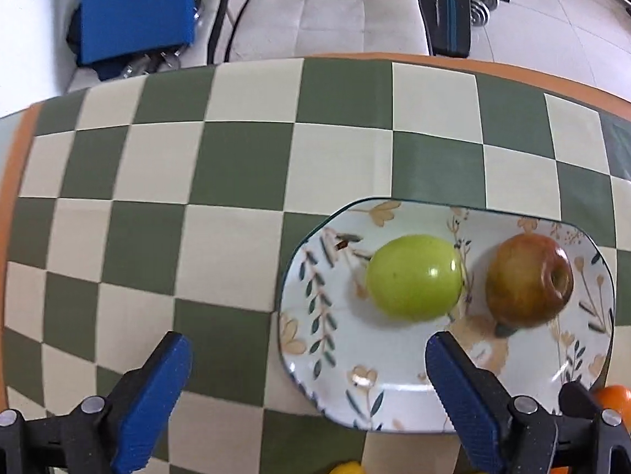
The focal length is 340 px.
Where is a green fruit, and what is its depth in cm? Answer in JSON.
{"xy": [415, 275], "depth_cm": 18.4}
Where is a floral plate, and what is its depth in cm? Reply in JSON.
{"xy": [357, 360], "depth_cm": 22.5}
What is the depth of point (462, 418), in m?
0.08
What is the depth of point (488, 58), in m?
1.03
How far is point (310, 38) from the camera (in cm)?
61.3
